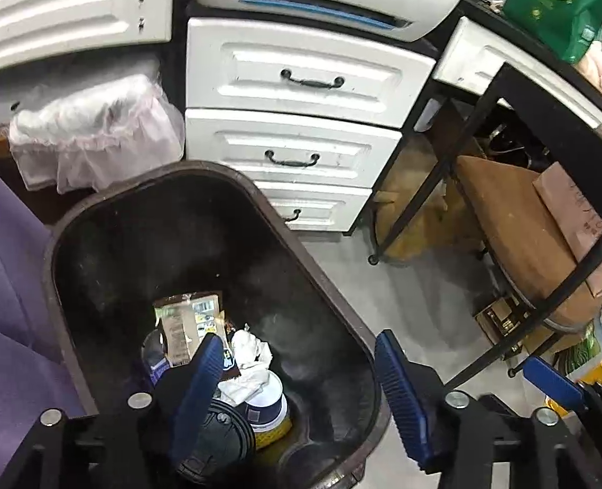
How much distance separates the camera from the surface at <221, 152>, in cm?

About 60.8 cm.

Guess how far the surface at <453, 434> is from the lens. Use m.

About 0.063 m.

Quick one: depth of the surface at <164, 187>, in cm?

About 29.0 cm.

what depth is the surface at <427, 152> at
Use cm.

About 92.2 cm.

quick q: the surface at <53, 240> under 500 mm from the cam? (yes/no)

Yes.

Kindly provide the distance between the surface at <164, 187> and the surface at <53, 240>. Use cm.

About 11.8 cm.

